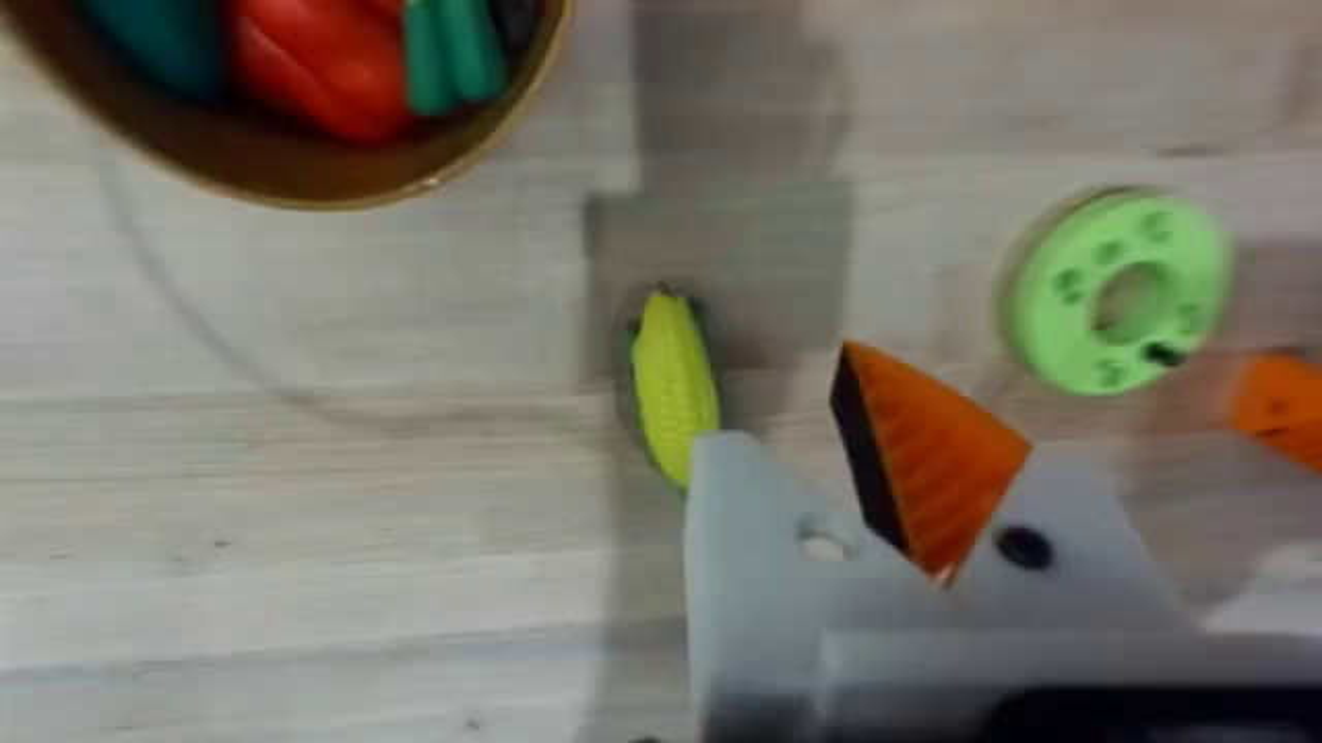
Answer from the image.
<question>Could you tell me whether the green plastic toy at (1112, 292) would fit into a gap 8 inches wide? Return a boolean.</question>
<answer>True</answer>
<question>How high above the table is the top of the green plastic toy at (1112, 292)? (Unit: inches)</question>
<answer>0.8</answer>
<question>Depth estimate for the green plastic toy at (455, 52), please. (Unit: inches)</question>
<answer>9.3</answer>
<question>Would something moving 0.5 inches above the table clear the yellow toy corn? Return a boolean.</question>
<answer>False</answer>
